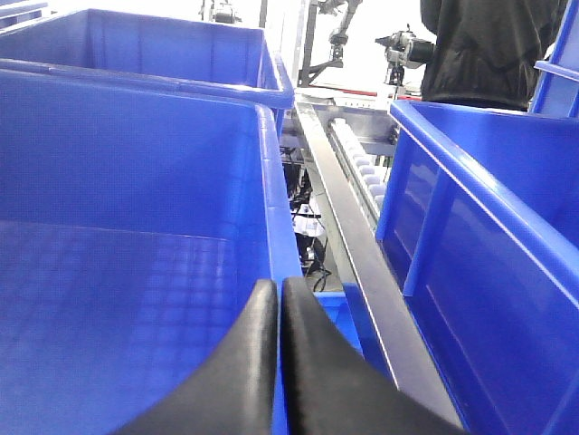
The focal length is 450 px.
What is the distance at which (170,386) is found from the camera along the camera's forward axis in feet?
1.030

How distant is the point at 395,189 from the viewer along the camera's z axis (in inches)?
19.33

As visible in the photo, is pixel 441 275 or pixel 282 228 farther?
pixel 441 275

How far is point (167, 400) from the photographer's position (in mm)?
64

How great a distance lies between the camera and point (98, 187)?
459 mm

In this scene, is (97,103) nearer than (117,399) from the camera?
No

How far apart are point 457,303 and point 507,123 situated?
25.2 centimetres

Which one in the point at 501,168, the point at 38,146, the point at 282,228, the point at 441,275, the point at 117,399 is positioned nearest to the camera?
the point at 282,228

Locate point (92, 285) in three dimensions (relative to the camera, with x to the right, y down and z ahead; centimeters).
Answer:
(-16.6, 7.8, 40.0)

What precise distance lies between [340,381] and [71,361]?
31.3cm

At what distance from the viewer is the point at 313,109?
0.976 m

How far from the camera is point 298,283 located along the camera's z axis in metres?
0.111

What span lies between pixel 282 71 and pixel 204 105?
183 millimetres

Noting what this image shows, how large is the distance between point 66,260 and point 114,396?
17.1 centimetres

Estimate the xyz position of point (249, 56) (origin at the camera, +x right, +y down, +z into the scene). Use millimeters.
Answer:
(-57, -273, 865)

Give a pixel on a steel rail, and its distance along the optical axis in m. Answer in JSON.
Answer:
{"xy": [348, 227], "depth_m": 0.539}

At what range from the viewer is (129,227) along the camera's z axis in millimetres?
482

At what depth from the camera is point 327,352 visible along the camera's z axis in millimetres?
80
